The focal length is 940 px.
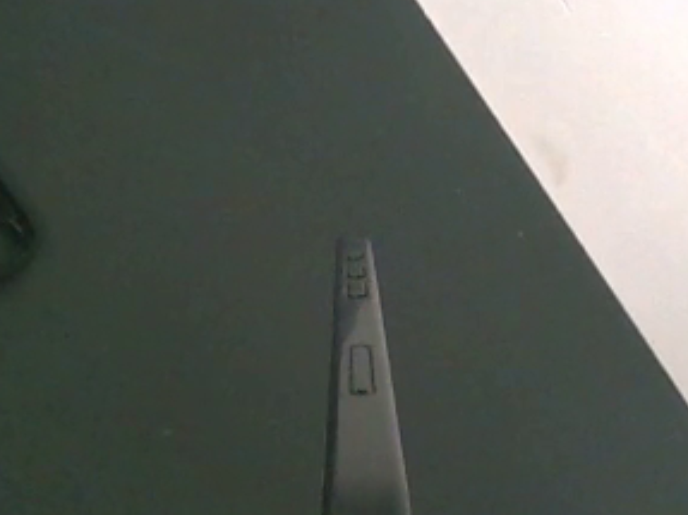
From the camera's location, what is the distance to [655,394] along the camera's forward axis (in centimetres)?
57.3

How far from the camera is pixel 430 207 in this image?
529 mm

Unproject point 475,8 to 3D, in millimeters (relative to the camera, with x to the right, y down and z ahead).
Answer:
(80, -152, 579)

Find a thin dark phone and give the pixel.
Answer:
(363, 437)

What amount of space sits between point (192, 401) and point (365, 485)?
313mm

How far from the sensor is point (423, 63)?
1.895 feet

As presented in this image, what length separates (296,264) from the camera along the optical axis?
461 millimetres

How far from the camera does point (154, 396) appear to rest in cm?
39.1

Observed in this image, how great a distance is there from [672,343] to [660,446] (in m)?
0.066

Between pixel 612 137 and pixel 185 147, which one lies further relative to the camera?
pixel 612 137

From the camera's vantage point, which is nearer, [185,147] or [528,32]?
[185,147]

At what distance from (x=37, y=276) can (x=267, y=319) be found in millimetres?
107

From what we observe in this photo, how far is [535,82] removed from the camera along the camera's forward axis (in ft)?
1.879

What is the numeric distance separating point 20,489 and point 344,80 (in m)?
0.290

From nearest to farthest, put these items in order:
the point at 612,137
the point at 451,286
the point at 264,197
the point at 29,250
the point at 29,250 → the point at 264,197 → the point at 451,286 → the point at 612,137

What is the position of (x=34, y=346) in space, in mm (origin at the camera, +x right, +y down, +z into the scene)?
(-123, 35, 371)

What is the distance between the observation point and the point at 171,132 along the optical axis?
451 millimetres

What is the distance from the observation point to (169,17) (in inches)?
18.89
